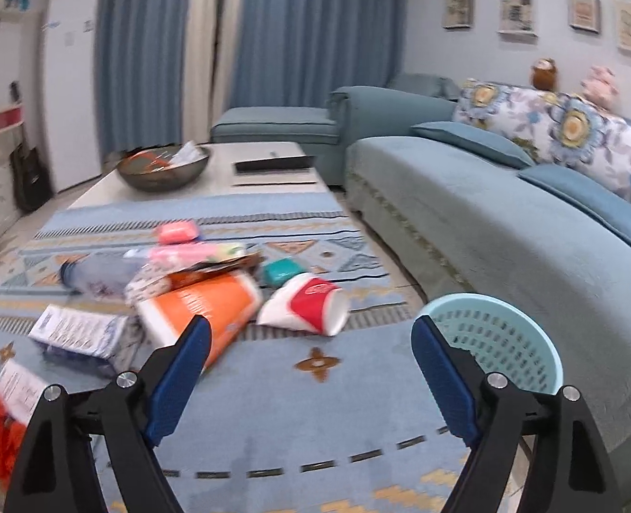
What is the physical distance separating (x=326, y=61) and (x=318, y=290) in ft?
8.29

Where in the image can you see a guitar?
[29, 170]

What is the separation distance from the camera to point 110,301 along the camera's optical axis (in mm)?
313

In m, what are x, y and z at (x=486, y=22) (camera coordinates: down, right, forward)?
(-1.517, 1.129, 1.189)

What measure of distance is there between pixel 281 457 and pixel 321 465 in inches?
1.25

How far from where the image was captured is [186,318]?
25.0cm

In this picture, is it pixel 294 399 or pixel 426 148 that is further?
pixel 426 148

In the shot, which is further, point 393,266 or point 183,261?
point 393,266

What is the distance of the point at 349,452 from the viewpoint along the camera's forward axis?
19.6 cm

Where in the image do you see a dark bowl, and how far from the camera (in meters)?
(164, 170), 0.569 meters

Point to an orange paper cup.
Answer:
[207, 312]

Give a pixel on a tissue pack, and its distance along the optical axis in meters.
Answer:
[79, 331], 0.222 meters

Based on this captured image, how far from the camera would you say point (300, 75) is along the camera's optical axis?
2194mm

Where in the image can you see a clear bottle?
(98, 274)

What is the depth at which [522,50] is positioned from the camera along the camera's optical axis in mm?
1032

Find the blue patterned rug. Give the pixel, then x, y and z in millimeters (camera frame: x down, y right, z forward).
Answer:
(315,436), at (148, 1, 209)

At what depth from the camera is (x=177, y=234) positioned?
40.0 cm

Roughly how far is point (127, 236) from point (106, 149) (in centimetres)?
242.5

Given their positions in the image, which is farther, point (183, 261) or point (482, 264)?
point (482, 264)

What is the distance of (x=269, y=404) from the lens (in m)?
0.23

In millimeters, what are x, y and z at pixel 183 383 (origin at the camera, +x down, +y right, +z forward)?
(39, -40, 77)

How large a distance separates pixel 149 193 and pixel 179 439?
62.0 cm

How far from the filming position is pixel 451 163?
0.91 meters
